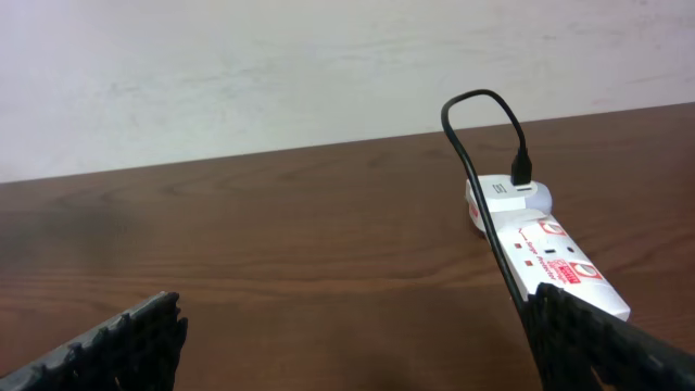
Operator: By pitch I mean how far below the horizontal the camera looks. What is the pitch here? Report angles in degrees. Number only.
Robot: 32
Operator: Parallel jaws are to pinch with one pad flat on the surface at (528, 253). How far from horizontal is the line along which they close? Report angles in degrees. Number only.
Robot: 85
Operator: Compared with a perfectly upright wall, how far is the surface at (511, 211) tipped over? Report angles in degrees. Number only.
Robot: 7
